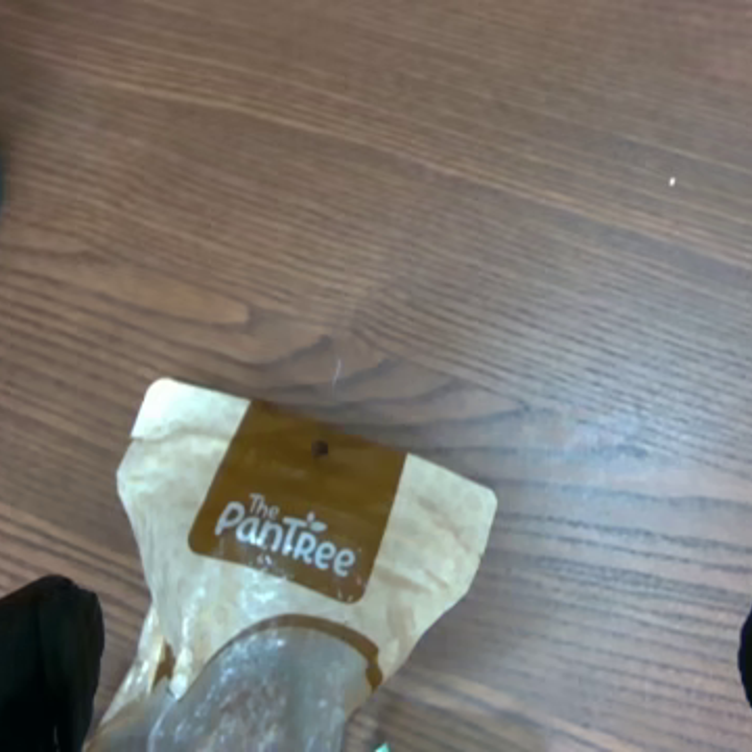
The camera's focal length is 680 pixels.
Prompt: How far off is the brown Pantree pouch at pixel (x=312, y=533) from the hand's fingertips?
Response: Around 163 millimetres to the brown Pantree pouch at pixel (x=312, y=533).

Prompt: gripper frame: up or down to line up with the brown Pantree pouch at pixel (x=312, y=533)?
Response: In the end effector's frame, the vertical direction toward the brown Pantree pouch at pixel (x=312, y=533) is down.

